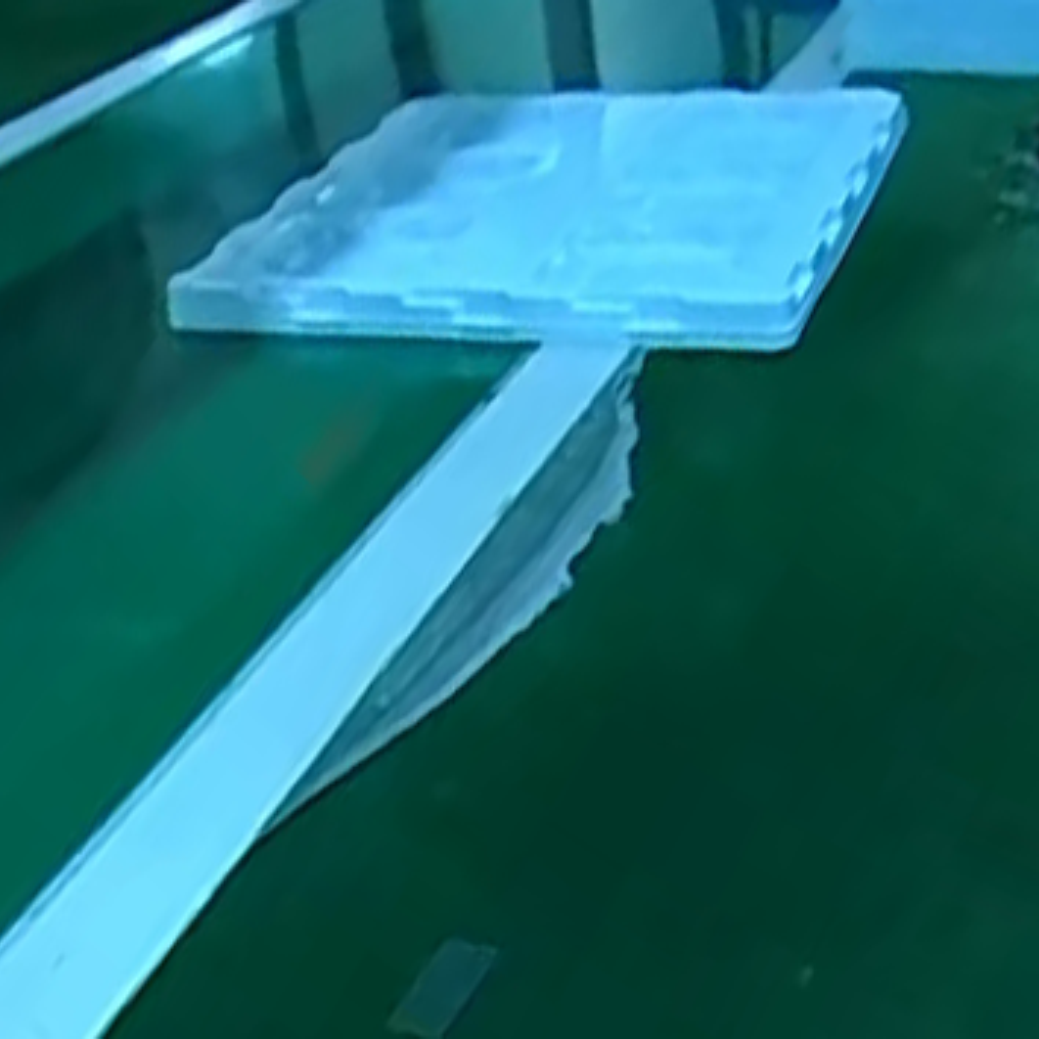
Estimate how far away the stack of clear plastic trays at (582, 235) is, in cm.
93.0
